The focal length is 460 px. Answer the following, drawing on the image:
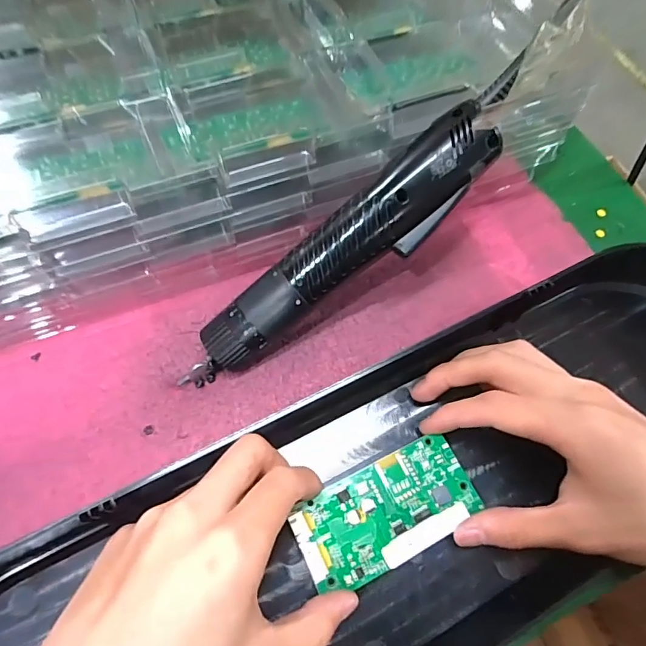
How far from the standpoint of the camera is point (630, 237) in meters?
0.344

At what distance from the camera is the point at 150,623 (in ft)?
0.512

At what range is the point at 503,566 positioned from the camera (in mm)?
239

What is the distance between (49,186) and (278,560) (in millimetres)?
230

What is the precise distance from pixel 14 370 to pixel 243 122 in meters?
0.204

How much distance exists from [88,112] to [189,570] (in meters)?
0.258

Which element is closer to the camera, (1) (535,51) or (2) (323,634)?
(2) (323,634)

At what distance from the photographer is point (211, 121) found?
280 mm

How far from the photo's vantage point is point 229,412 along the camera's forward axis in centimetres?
27.0

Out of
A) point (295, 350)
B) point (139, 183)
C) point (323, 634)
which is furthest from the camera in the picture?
point (295, 350)

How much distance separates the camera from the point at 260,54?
309 millimetres

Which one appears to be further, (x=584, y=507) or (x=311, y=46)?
(x=311, y=46)

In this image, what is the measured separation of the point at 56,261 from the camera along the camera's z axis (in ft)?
0.832

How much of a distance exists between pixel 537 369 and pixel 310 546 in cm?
14.4

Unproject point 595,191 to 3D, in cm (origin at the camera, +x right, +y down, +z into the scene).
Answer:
(21.6, -10.4, 36.5)

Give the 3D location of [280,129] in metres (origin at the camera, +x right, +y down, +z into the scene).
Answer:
(-0.025, -0.116, 0.276)

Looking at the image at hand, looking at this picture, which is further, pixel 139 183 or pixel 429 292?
pixel 429 292

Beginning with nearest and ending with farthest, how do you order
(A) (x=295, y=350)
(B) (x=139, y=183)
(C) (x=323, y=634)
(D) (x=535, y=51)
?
(C) (x=323, y=634), (D) (x=535, y=51), (B) (x=139, y=183), (A) (x=295, y=350)

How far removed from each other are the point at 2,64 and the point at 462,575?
1.306 feet

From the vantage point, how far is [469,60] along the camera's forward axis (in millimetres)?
315

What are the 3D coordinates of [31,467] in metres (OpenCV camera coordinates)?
(-0.159, 0.079, 0.253)

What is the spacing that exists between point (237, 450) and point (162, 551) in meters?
0.051

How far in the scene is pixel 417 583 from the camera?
0.234 metres
